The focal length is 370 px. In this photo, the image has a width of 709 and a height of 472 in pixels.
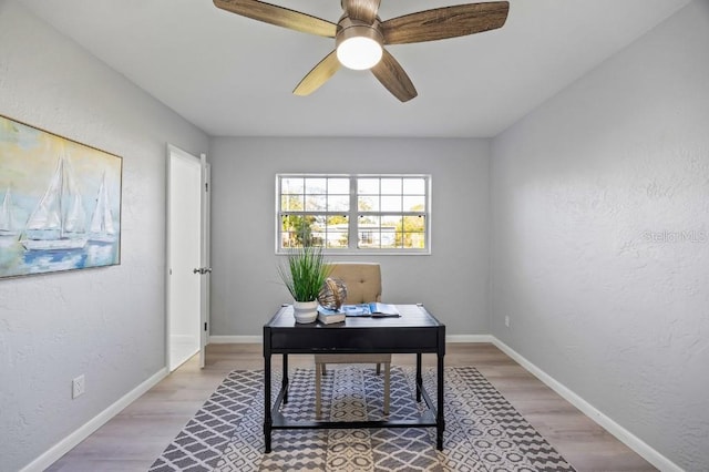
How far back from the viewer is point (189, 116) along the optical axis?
3.71 metres

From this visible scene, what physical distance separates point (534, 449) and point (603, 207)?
64.5 inches

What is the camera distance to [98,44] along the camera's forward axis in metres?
2.33

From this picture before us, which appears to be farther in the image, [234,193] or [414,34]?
[234,193]

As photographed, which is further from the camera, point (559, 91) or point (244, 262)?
point (244, 262)

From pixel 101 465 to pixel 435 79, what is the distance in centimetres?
326

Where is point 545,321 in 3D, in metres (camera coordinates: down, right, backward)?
(0.75, 1.68, -3.29)

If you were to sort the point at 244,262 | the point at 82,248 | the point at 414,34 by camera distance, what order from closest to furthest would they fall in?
the point at 414,34, the point at 82,248, the point at 244,262

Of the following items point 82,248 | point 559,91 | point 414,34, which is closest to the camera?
point 414,34

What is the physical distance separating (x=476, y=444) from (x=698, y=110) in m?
2.20

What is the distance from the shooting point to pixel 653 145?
2152 millimetres

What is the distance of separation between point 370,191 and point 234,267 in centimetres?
187

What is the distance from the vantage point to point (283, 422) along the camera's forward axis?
91.7 inches

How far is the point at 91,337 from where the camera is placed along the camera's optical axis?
245 centimetres

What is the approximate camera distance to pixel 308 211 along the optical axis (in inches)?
179

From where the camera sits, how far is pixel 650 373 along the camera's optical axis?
215 cm

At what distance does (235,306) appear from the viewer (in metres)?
4.42

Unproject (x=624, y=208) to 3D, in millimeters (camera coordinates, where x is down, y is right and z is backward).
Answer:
(-172, 1712, -2375)

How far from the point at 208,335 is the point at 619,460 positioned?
12.9 feet

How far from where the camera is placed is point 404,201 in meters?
4.59

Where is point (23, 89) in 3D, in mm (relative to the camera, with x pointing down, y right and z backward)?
(-767, -1727, -1954)

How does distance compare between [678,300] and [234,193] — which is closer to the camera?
[678,300]

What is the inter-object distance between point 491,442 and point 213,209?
143 inches
